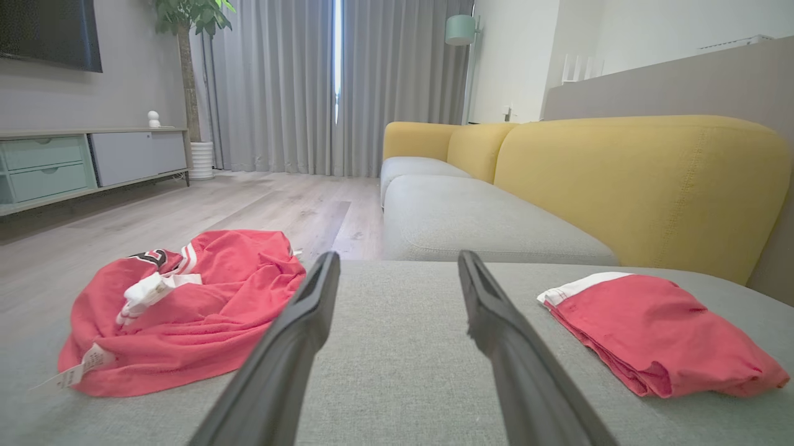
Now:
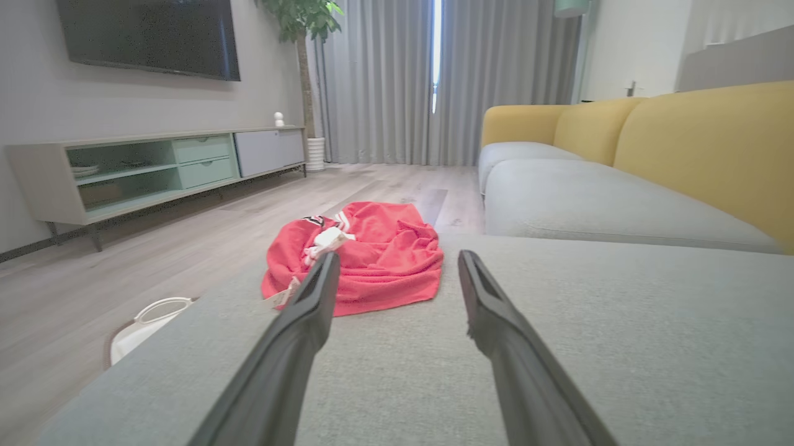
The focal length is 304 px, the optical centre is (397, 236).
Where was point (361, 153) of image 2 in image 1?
[258, 160]
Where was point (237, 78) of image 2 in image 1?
[97, 68]
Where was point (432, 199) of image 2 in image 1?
[334, 212]
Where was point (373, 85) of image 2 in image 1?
[271, 90]
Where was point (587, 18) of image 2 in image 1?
[473, 47]
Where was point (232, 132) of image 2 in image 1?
[86, 133]
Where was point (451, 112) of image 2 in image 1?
[354, 124]
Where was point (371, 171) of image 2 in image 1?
[269, 180]
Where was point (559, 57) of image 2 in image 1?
[450, 80]
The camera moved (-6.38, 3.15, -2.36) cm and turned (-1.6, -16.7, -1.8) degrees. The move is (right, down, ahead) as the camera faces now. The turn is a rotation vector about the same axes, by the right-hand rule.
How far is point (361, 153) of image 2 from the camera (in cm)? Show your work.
Match in image 1: (258, 160)
Lens distortion: small
Corrected for the turn = (258, 160) rotated by (1.6, 16.7, 1.8) degrees = (357, 155)
Shift in x = 357 - 361 = -4 px, too small to triangulate
Depth ≈ 396.3 cm
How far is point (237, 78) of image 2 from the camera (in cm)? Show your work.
Match in image 1: (97, 68)
Lens distortion: too large to triangulate
Depth ≈ 241.5 cm
